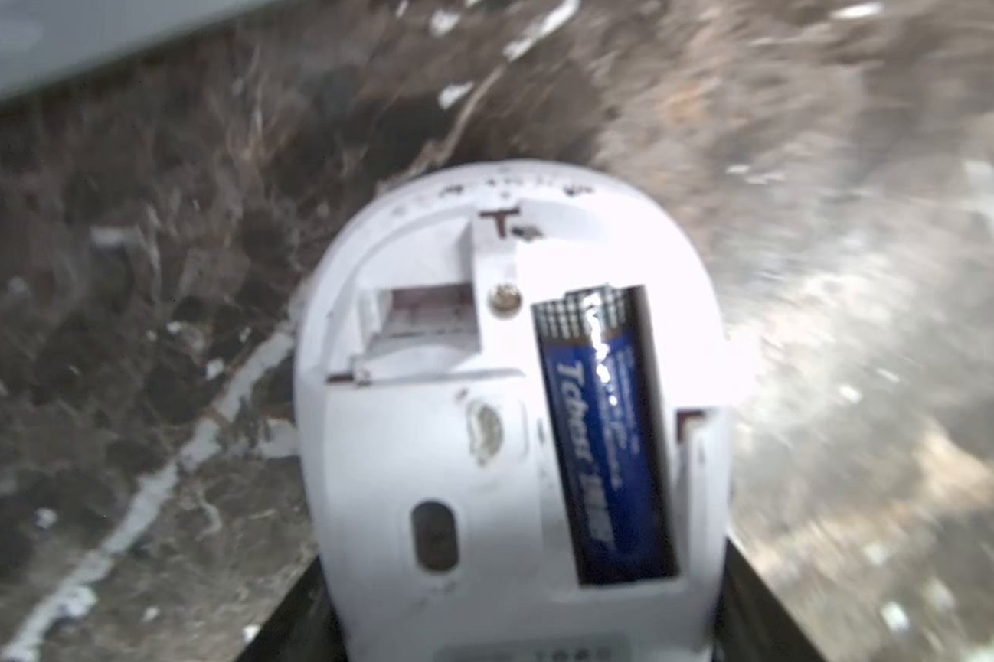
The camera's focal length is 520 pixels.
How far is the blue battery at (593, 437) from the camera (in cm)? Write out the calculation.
Real span ≈ 1.3 cm
Opposite edges: (556, 442), (653, 430)
Apparent span = √((653 − 556)² + (442 − 430)²) = 98 px
Depth = focal length × real span / apparent span = 520 × 1.3 / 98 = 6.9 cm
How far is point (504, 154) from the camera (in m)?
0.105
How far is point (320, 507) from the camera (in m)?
0.069
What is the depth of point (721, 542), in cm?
7.1
